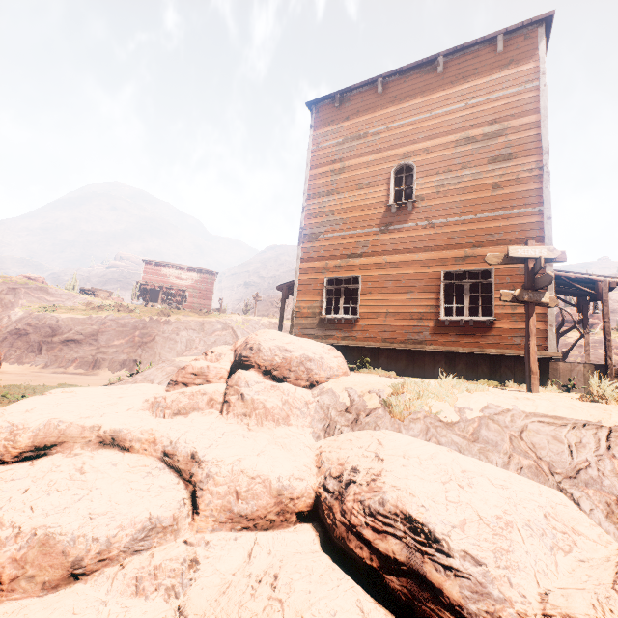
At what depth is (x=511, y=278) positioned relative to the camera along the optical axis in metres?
8.66

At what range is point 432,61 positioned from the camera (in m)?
11.0

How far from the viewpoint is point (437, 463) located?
10.7 ft

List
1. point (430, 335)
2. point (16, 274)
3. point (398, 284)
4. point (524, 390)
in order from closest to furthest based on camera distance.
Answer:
point (524, 390), point (430, 335), point (398, 284), point (16, 274)

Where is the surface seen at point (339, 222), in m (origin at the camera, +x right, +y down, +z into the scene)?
(1.15, -3.27, 11.69)

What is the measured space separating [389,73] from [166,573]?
48.7 feet

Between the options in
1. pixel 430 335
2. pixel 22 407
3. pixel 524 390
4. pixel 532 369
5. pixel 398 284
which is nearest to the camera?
pixel 22 407

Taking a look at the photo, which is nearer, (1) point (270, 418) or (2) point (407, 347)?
(1) point (270, 418)

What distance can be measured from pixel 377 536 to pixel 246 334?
29079mm

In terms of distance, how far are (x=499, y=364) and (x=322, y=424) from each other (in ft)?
20.4

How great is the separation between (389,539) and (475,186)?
10.1 meters

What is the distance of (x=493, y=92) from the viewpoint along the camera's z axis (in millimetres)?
9820

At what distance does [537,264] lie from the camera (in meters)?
6.56

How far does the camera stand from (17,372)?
69.0 ft

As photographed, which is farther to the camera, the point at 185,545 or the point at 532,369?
the point at 532,369

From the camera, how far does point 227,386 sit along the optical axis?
5.40m

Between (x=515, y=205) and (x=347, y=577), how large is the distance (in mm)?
9991

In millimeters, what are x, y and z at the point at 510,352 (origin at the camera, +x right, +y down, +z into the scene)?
(5380, 1174, 8258)

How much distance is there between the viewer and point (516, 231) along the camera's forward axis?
8812 mm

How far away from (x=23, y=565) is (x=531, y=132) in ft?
43.5

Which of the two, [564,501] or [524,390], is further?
[524,390]

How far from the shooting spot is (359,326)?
1054 cm

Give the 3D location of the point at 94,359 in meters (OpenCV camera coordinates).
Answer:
(-17.48, 4.12, 25.14)
